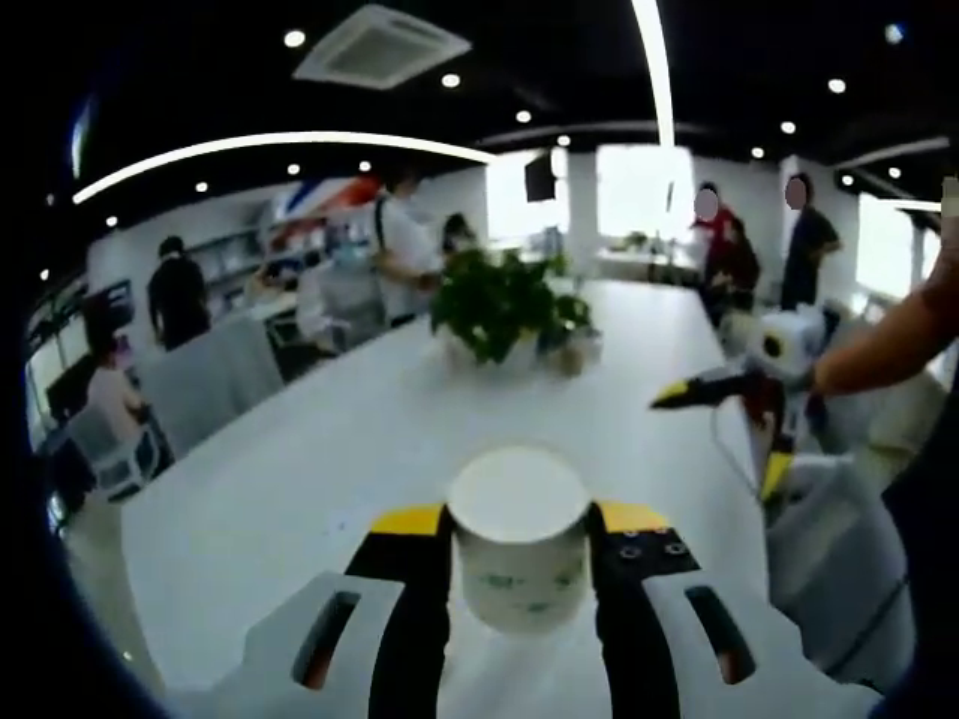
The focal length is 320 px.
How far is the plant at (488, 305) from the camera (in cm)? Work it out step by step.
True size ~ 27.4 cm
Edge pixels: (432, 323), (549, 286)
Size in the image = sqrt((549 - 432)**2 + (323 - 286)**2) = 123 px
Distance from the camera = focal length * true size / size in the image = 320 * 27.4 / 123 = 71.3 cm
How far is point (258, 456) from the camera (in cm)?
51.9
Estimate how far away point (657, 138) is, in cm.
364.3
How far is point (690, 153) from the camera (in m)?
3.505
